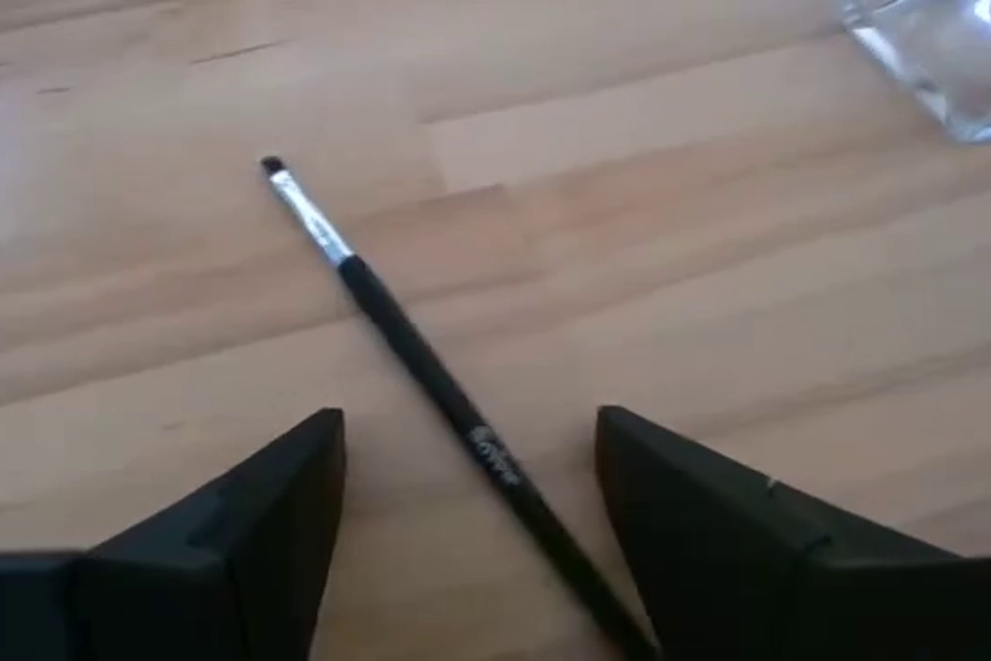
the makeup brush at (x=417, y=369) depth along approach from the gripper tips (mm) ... 9
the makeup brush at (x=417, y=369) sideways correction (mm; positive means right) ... -11
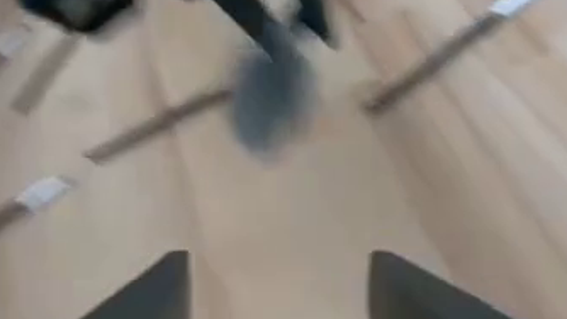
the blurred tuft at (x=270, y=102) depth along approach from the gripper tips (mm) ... 257
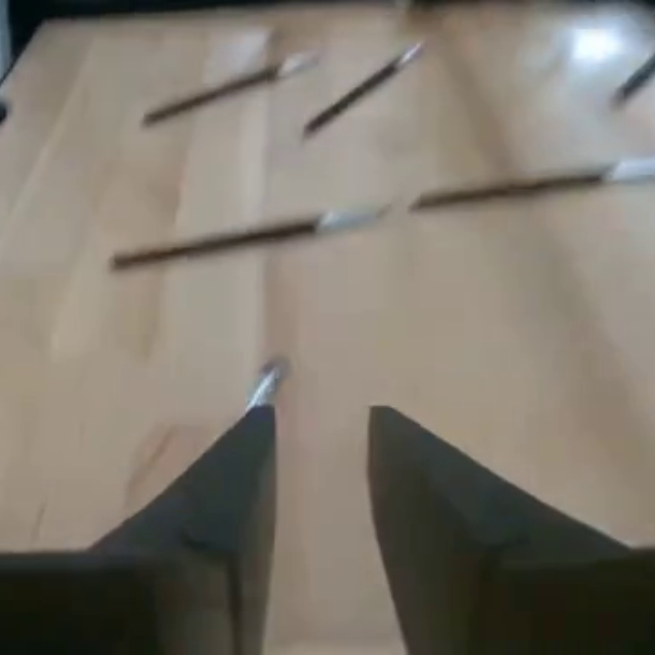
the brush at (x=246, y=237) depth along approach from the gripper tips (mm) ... 197
